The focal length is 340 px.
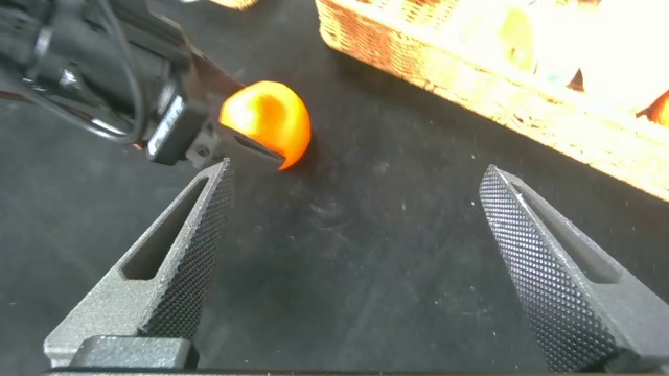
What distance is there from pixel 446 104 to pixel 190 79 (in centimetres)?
21.1

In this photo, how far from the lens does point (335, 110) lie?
0.32 meters

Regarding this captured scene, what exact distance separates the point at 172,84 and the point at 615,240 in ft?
1.08

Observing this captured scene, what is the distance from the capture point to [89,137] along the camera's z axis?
1.158ft

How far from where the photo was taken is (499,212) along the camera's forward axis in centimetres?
11.5

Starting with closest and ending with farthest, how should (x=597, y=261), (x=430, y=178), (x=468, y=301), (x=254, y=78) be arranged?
(x=597, y=261) < (x=468, y=301) < (x=430, y=178) < (x=254, y=78)

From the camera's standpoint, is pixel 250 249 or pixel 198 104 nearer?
pixel 198 104

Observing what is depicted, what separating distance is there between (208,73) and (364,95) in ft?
0.45

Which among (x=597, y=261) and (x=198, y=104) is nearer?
(x=597, y=261)

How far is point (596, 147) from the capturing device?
249 millimetres

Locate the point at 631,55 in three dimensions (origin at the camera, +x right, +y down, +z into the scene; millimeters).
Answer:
(193, -87, 216)

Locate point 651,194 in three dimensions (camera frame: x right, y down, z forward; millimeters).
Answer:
(244, 2, 257)

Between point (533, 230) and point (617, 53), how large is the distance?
207 mm

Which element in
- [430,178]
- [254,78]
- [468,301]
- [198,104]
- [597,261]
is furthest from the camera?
[254,78]

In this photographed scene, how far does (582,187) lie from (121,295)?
0.31 meters

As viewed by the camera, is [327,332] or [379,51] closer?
[327,332]

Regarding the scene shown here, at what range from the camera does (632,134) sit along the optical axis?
0.708ft

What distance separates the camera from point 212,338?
28.1cm

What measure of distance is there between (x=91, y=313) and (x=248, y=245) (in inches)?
8.95

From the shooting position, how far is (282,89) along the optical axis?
27.2cm

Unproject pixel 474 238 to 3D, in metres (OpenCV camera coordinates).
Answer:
(0.113, 0.037, 0.269)

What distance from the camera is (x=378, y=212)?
28.6 centimetres

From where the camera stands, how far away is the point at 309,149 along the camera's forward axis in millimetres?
310
